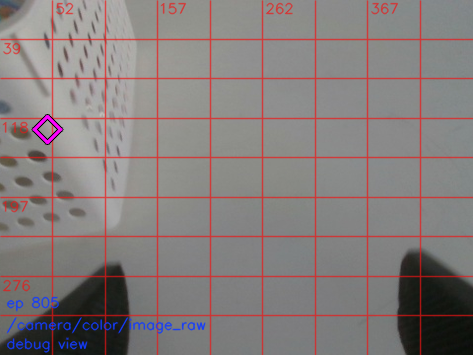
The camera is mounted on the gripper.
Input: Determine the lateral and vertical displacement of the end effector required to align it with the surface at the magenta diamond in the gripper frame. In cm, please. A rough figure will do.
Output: left by 10 and up by 1
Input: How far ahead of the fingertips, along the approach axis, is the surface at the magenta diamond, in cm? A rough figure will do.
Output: 11
